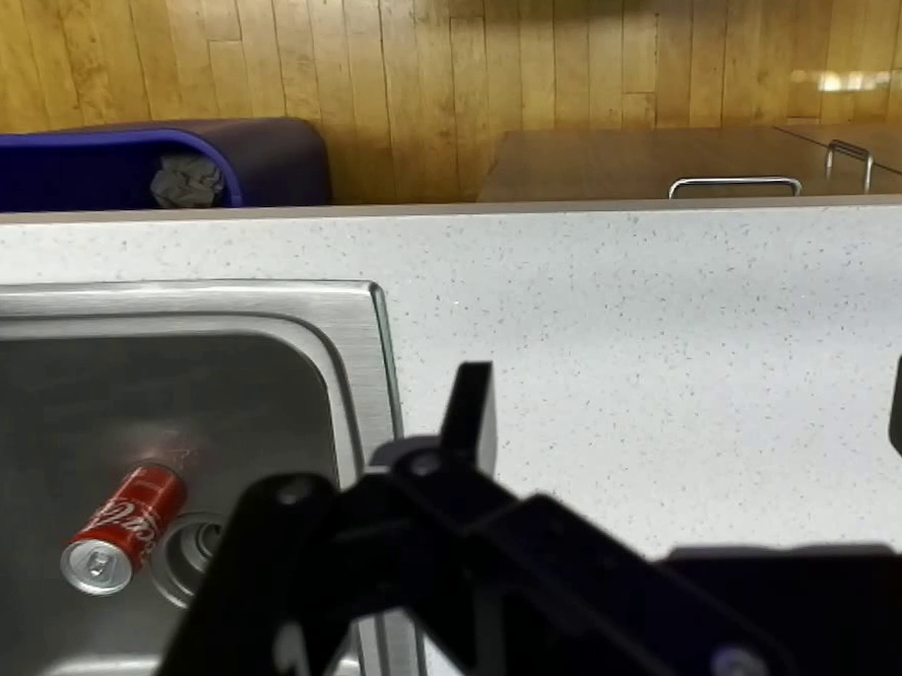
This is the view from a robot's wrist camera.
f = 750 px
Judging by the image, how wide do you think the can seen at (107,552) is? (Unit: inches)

It's about 2.2 inches across.

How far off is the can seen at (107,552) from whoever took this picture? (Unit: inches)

Depth: 24.0 inches.

